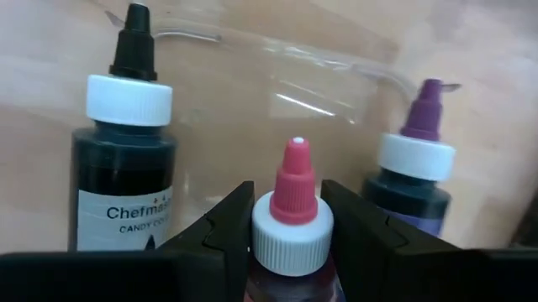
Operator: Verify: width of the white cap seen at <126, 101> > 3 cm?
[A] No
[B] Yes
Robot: [A] No
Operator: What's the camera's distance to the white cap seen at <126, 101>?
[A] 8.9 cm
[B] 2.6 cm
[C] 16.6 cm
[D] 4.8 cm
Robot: [A] 8.9 cm
